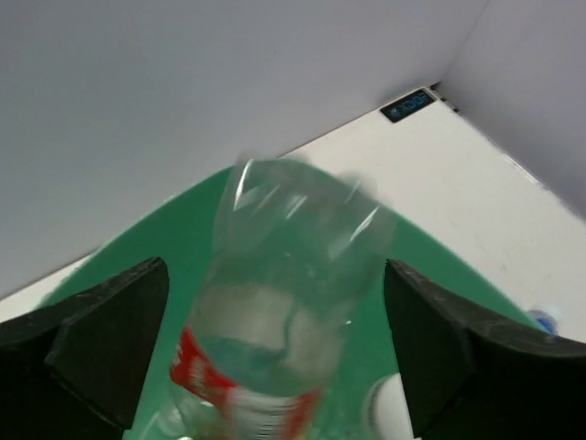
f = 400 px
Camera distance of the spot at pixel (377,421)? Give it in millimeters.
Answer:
Roughly 172mm
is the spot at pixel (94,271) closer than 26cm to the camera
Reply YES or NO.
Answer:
YES
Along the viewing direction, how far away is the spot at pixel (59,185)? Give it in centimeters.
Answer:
Roughly 32.9cm
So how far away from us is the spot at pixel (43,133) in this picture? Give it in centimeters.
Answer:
Roughly 28.4cm
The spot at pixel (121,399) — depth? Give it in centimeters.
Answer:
Roughly 10.9cm
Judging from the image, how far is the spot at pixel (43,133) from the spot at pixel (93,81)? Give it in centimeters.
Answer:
Roughly 5.3cm
